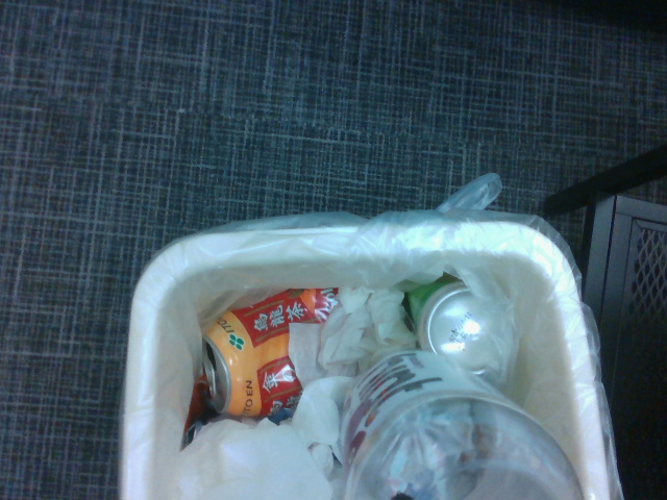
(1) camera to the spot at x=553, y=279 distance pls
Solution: The spot at x=553, y=279 appears at a camera distance of 32.5 centimeters.
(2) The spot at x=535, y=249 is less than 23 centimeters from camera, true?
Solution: no
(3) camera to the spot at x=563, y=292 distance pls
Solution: The spot at x=563, y=292 lies at roughly 32.5 centimeters from the camera.
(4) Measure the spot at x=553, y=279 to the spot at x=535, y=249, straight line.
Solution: The distance of the spot at x=553, y=279 from the spot at x=535, y=249 is about 1.8 centimeters.
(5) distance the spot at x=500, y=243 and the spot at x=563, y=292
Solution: The spot at x=563, y=292 lies at a distance from the spot at x=500, y=243 of about 4.0 centimeters.
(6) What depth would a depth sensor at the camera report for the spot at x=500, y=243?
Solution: Looking through the camera, the spot at x=500, y=243 is about 32.5 centimeters away.
